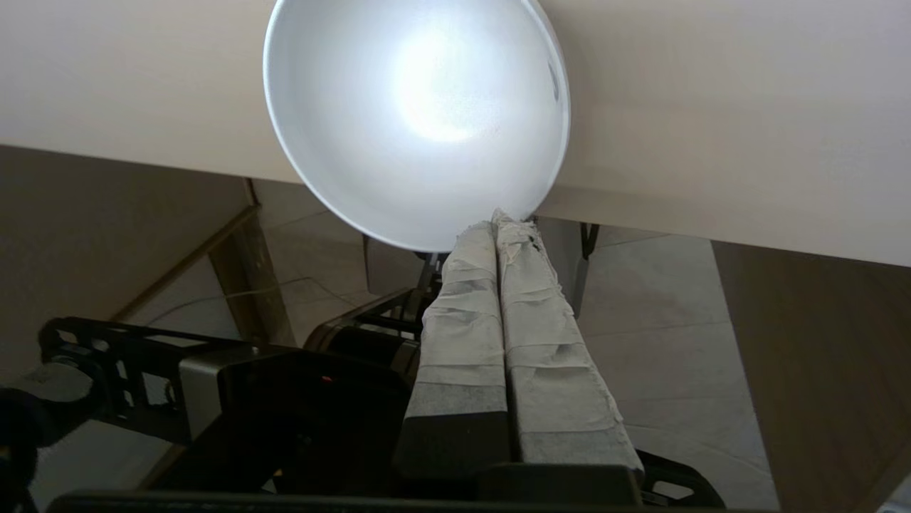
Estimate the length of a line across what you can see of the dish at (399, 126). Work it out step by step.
Actual size ≈ 11.2 cm
Edge pixels: (273, 126), (569, 126)
Size in the image = 569 − 273 = 296 px
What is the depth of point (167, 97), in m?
0.27
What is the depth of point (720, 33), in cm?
17.5
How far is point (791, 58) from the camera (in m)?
0.17
